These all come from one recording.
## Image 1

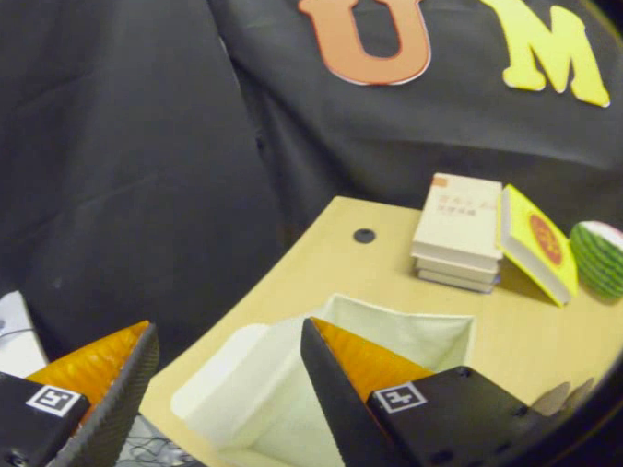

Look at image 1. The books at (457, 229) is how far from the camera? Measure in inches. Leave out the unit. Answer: 21.3
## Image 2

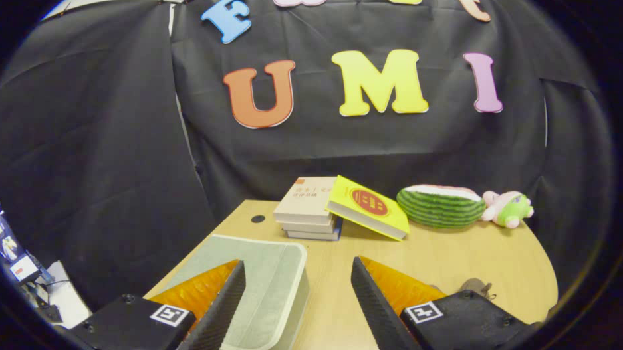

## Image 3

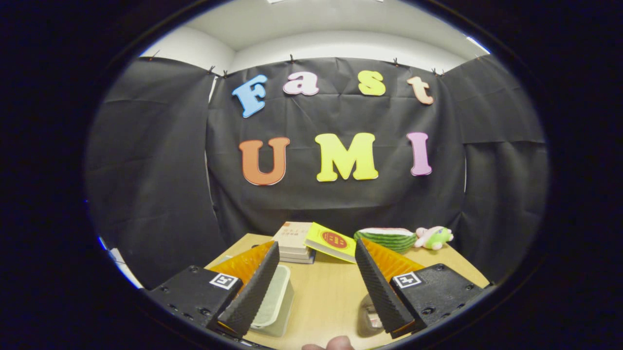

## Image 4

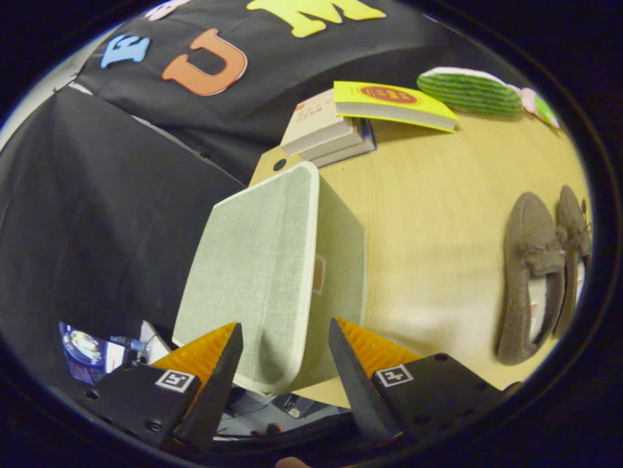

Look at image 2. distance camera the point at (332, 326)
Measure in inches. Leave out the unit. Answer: 13.1
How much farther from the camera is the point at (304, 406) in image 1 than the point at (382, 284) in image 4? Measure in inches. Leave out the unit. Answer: 4.0
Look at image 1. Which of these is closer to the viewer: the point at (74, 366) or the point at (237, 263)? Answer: point at (74, 366)
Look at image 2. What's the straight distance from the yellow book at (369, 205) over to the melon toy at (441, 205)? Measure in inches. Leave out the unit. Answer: 8.8
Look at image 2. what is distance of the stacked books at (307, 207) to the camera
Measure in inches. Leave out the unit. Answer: 24.9
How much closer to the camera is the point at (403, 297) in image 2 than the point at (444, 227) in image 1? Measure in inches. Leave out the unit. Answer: 18.2
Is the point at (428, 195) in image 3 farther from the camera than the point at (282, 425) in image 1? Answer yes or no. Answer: yes
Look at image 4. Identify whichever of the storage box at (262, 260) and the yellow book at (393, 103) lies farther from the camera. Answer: yellow book
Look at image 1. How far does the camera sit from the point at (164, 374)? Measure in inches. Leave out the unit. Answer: 17.6
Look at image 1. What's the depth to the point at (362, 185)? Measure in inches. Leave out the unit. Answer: 36.7
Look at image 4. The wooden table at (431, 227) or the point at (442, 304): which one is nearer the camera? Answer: point at (442, 304)
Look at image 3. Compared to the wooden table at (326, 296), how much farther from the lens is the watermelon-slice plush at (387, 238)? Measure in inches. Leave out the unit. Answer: 7.9
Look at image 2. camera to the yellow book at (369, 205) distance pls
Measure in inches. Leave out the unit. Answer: 25.0
